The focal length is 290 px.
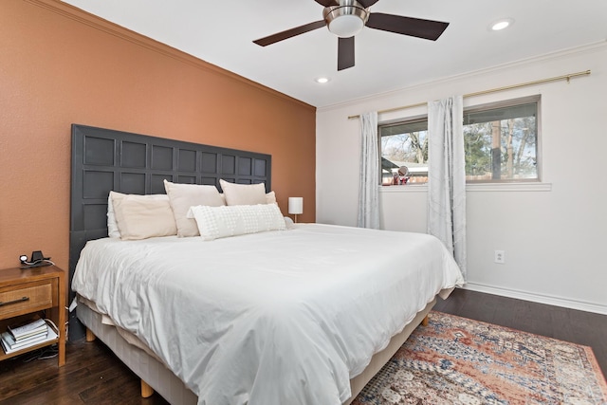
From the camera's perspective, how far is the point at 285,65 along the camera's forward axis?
319 centimetres

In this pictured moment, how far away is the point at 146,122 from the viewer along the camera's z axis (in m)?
2.66

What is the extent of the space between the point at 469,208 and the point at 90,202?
3.76 meters

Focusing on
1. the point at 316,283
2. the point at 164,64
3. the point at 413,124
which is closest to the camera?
the point at 316,283

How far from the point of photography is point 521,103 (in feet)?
10.4

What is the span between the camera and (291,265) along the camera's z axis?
140cm

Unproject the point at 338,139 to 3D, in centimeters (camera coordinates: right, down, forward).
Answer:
(54, -97, 451)

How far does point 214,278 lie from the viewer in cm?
120

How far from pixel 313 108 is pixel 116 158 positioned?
3063mm

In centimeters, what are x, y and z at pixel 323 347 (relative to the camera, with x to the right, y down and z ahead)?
(7, 48, 95)

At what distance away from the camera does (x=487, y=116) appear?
338 cm

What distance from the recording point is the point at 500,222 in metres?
3.20

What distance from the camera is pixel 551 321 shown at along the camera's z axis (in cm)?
251

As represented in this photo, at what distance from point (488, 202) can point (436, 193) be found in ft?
1.79

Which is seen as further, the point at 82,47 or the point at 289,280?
the point at 82,47

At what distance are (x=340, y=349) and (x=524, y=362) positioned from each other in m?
1.59

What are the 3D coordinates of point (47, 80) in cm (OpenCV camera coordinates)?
(-187, -90, 213)

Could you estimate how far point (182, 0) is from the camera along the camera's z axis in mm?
2119

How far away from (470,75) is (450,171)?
1.12 meters

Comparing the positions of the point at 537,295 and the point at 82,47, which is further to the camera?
the point at 537,295

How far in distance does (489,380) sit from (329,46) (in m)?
2.87

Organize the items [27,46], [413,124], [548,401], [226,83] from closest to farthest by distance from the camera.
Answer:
1. [548,401]
2. [27,46]
3. [226,83]
4. [413,124]

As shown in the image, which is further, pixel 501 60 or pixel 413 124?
pixel 413 124
